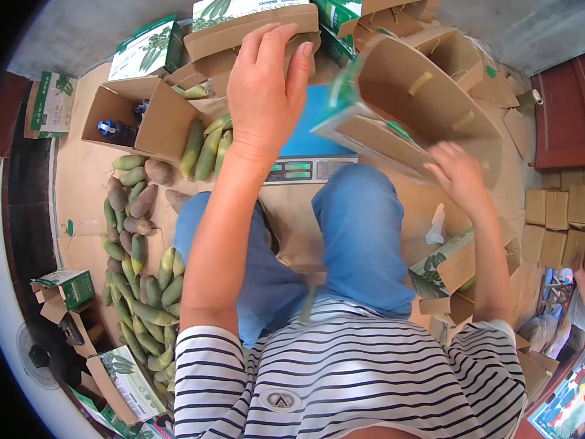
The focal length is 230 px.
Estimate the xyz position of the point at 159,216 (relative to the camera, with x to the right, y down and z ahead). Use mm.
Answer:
(-528, -8, 776)

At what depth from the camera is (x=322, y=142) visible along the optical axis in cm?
58.5

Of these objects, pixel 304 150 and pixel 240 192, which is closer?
pixel 240 192

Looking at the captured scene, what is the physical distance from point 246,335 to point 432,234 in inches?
28.75

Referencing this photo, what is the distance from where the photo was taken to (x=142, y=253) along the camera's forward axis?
0.77 metres

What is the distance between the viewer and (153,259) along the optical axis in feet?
2.60

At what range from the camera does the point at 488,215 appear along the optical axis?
0.769 feet

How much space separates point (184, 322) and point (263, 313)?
0.15 meters

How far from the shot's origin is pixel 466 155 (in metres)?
0.25

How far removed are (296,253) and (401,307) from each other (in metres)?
0.42

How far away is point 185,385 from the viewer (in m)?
0.17

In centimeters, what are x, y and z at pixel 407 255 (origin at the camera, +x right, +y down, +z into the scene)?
(43.3, 14.1, 76.9)

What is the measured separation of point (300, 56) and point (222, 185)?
0.475 feet

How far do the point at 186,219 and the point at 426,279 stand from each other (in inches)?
26.79

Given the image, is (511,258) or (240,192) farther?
(511,258)

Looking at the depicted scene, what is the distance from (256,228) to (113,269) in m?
0.86

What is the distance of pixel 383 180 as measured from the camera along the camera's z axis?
12.48 inches

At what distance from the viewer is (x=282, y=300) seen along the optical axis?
41.4 centimetres

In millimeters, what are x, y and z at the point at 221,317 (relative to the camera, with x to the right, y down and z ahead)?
(-94, 125, 261)

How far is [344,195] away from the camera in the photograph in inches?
12.50
